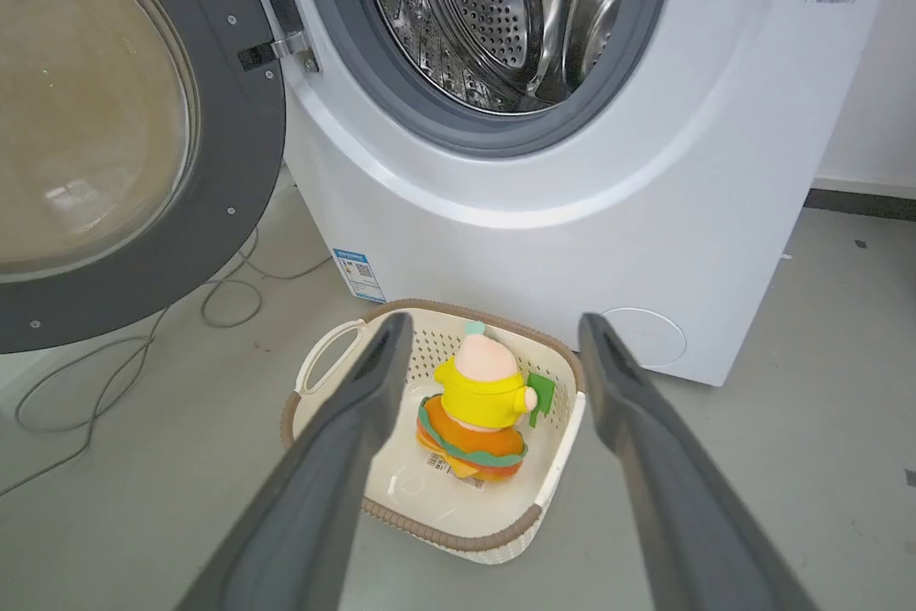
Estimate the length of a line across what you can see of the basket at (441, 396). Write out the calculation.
Real size ≈ 24.8 cm
Endpoints: (388, 523), (477, 311)
Size in pixels = √((477 - 388)² + (523 - 311)²) = 230 px
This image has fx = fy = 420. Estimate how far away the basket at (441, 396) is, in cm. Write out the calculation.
Distance = focal length · real size / size in pixels = 420 · 24.8 / 230 = 45.3 cm
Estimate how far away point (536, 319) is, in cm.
58.4
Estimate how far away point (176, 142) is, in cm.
40.1
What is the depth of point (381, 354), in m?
0.093
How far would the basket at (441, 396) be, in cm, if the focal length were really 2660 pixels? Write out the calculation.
Distance = focal length · real size / size in pixels = 2660 · 24.8 / 230 = 286.8 cm
